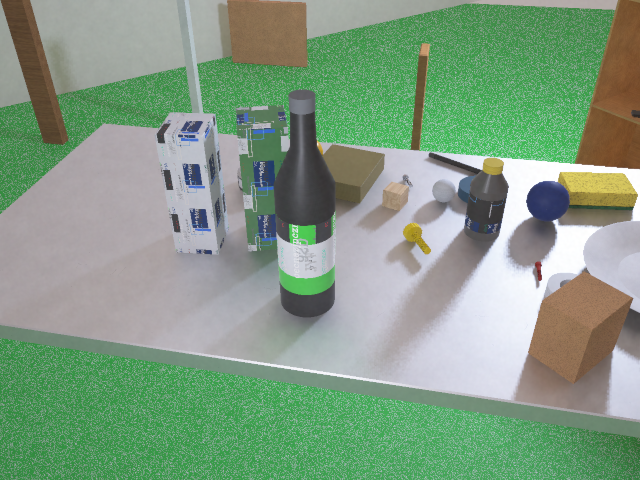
the bolt seen at x=415, y=236 z distance from camera = 94.3 cm.
the surface at x=177, y=109 distance from viewpoint = 335.7 cm.
closer: the cube seen at x=395, y=196 or the box seen at x=193, y=181 = The box.
the surface at x=101, y=474 camera depth = 154.2 cm.
range to the surface at x=635, y=292 = 85.4 cm.
